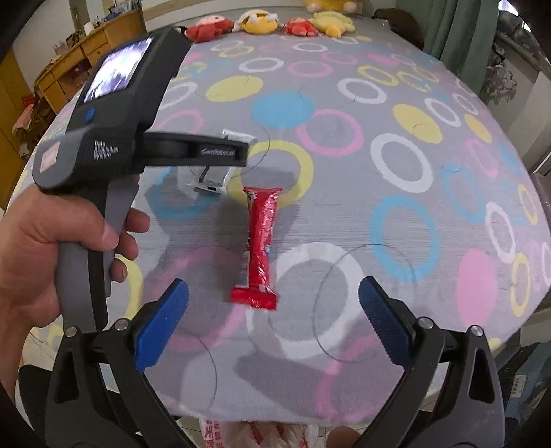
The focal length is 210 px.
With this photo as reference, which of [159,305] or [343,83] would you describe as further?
[343,83]

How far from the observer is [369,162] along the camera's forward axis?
0.25 meters

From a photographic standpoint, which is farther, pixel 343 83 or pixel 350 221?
pixel 343 83

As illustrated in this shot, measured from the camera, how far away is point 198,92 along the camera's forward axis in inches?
13.56

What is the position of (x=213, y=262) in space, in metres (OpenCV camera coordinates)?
(-0.060, 0.039, 0.196)

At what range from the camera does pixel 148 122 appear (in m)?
0.10

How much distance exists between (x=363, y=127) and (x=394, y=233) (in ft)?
0.58

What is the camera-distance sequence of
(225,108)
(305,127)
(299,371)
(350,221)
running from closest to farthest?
1. (299,371)
2. (350,221)
3. (305,127)
4. (225,108)

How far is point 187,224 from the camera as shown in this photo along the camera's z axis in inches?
8.48

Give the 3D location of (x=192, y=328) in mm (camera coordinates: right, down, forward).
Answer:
(-76, 98, 165)

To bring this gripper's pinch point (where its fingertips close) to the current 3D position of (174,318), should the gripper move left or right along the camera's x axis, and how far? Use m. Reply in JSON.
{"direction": "left", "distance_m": 0.053}

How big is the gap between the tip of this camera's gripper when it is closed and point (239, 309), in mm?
69

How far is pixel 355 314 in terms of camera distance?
0.17 metres

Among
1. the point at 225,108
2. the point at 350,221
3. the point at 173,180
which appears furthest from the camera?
the point at 225,108

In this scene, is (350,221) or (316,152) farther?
(316,152)

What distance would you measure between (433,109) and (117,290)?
2.112 ft

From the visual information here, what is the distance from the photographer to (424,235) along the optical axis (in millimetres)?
202

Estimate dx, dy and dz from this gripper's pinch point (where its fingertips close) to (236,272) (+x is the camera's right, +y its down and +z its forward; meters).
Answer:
(-0.038, 0.010, 0.062)

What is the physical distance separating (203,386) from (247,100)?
15.60 inches

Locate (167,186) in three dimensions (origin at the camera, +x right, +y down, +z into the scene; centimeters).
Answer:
(-13.6, -4.4, 23.9)

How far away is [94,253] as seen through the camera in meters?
0.09

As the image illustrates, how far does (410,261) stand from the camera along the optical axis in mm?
189

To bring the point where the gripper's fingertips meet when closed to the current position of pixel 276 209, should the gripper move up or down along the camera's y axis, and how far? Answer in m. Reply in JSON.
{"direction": "up", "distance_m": 0.049}

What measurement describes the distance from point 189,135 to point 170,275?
0.14 m

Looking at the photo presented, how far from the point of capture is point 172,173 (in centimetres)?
24.8

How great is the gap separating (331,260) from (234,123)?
0.768ft

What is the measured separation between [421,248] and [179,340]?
0.27 metres
